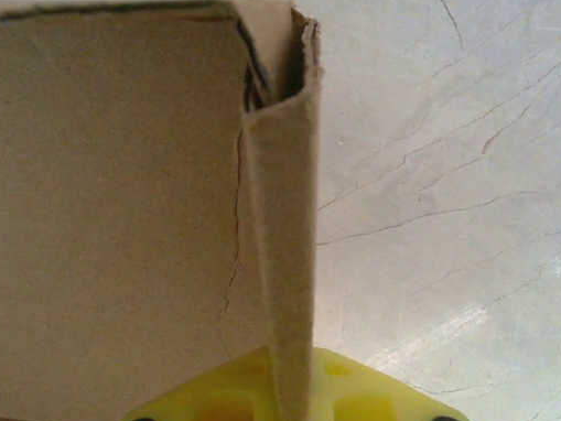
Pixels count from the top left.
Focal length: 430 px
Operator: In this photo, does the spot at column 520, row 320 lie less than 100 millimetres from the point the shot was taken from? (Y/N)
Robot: N
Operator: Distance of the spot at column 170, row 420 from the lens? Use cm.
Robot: 6.4 centimetres
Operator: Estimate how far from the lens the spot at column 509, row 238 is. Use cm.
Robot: 19.8 centimetres
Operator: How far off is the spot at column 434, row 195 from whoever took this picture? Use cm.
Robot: 20.0 centimetres
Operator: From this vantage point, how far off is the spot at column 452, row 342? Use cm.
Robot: 21.1 centimetres
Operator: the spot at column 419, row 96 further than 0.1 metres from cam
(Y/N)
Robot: Y
